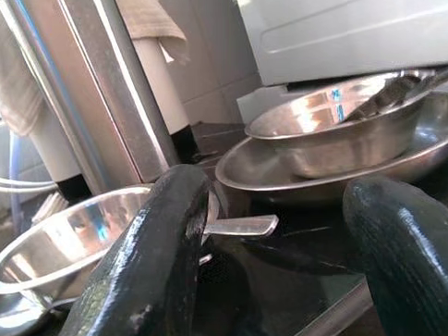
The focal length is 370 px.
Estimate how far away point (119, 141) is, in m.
0.404
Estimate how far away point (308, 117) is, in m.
0.350
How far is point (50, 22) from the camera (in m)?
0.362
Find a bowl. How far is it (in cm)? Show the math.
Pixel: (47, 265)
Edge pixels: (15, 293), (150, 185)
Apparent size = sqrt((150 - 15)**2 + (293 - 185)**2) = 173 px
Actual size ~ 11.8 cm
Depth = focal length * actual size / apparent size = 370 * 11.8 / 173 = 25.2 cm
